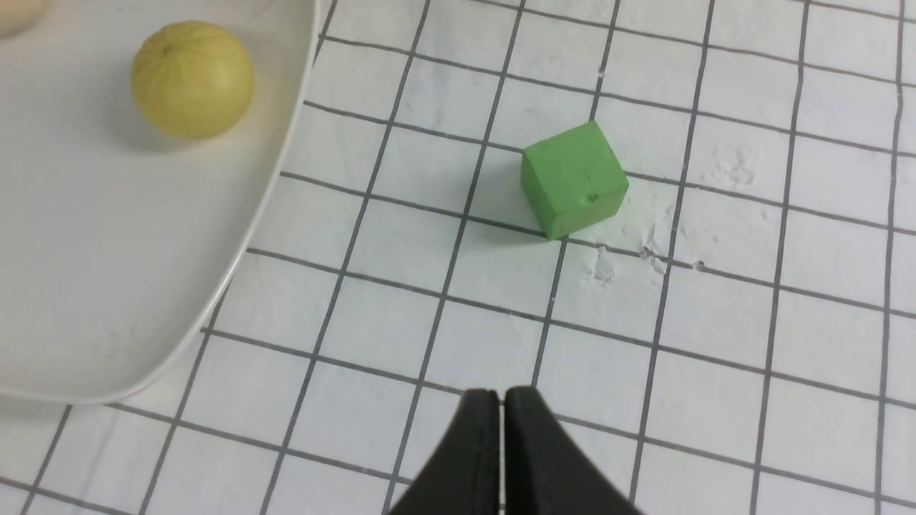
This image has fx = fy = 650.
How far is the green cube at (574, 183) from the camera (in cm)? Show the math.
Physical size ≈ 4.4 cm
Opposite edges: (555, 136), (591, 223)
Apparent size = √((591 − 555)² + (223 − 136)²) = 94 px
Distance = focal length × physical size ÷ apparent size = 650 × 4.4 ÷ 94 = 30.4 cm
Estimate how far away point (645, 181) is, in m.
0.317
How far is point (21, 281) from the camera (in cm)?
30.2
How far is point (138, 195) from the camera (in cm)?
31.3
